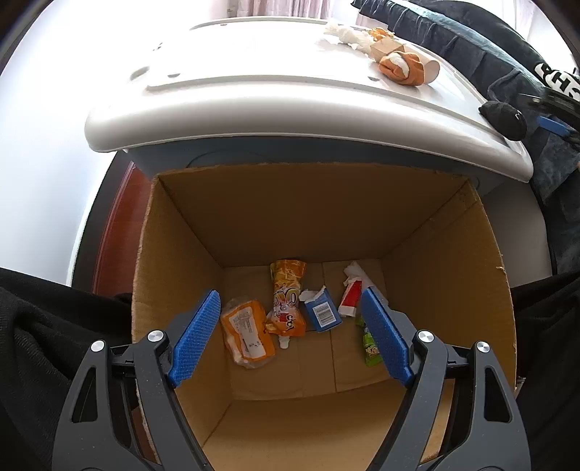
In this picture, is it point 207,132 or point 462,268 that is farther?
point 462,268

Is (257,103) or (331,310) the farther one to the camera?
(331,310)

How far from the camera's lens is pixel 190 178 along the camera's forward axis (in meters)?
0.182

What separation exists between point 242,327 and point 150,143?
1.045ft

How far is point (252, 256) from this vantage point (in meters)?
0.385

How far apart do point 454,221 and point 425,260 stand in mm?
91

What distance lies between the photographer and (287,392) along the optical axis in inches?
13.60

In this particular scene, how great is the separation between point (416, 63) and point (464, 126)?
9.2 cm

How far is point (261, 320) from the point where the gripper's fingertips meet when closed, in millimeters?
266

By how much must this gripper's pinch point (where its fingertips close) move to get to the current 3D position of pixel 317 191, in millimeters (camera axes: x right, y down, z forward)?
(26, -80, 93)

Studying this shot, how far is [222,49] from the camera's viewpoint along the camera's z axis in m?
0.210

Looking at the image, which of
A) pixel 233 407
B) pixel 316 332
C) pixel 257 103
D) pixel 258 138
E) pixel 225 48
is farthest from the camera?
pixel 316 332

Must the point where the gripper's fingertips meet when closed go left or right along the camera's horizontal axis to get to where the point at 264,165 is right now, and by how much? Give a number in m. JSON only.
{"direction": "left", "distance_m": 0.023}

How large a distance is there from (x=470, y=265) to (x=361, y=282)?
234 millimetres

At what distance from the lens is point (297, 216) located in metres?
0.267

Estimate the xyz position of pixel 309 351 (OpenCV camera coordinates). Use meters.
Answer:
(0.033, 0.218, 0.379)

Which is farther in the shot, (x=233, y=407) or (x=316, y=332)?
(x=316, y=332)

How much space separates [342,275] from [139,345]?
416 mm

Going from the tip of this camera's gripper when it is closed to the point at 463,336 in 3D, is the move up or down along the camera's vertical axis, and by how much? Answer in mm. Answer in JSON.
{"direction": "down", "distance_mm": 103}

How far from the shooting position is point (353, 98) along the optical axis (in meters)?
0.149

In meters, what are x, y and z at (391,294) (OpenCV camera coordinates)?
(0.205, 0.122, 0.419)

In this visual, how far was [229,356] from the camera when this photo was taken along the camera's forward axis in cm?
36.3

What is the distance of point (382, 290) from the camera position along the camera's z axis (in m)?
0.438

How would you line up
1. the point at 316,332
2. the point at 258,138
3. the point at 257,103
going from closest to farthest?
the point at 257,103 < the point at 258,138 < the point at 316,332

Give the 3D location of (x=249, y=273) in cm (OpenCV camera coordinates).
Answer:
(-8.5, 7.4, 43.0)

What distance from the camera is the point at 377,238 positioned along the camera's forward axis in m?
0.359

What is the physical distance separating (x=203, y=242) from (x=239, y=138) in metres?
0.183
